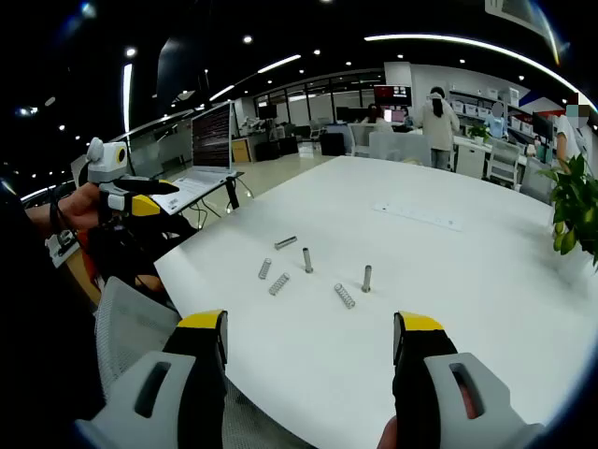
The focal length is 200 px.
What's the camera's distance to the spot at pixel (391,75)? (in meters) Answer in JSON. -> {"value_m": 4.042}
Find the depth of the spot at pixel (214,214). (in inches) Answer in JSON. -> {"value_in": 100.5}
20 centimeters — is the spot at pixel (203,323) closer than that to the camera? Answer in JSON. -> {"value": true}
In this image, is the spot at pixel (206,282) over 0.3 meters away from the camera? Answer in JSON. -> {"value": true}
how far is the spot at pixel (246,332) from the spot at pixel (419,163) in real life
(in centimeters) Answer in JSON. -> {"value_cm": 136.8}
